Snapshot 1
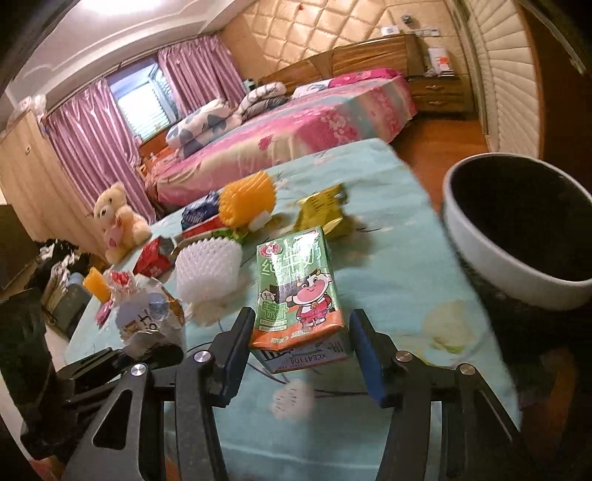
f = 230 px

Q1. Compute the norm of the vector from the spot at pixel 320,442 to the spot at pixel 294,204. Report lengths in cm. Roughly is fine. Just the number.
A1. 27

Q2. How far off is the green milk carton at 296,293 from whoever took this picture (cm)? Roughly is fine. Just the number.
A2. 11

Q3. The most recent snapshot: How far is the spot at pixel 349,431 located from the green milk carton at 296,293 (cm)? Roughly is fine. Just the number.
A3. 9

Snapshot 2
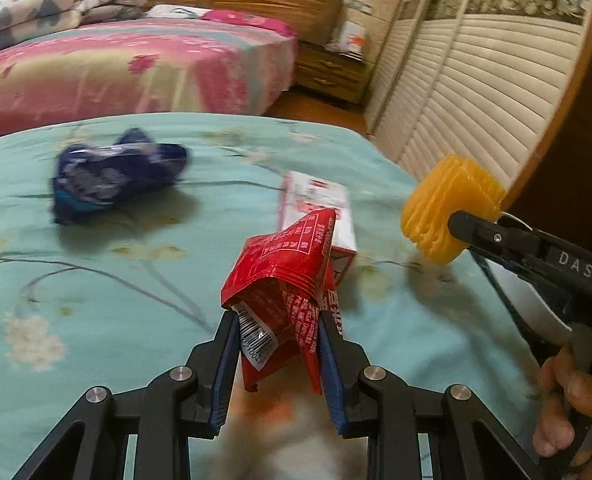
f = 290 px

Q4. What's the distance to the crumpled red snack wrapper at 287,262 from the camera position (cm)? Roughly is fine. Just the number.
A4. 11

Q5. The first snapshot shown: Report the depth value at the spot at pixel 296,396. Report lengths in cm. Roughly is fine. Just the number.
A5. 13

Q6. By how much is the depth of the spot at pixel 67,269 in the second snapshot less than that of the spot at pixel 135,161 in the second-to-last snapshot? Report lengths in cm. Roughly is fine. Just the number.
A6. 169

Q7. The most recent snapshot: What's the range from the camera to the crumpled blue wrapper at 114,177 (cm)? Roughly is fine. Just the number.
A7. 17

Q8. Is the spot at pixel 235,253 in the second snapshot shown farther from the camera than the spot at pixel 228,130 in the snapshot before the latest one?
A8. No

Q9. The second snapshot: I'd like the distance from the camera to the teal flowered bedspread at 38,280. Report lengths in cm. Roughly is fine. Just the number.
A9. 13

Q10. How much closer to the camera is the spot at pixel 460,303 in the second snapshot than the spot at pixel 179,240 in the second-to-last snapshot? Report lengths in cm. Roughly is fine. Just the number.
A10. 9

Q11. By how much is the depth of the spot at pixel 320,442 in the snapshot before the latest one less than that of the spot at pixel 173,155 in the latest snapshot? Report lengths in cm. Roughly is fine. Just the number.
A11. 9

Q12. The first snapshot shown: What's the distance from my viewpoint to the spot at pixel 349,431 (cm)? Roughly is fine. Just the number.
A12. 10

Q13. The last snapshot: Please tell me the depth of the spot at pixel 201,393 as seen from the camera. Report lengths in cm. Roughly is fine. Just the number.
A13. 7

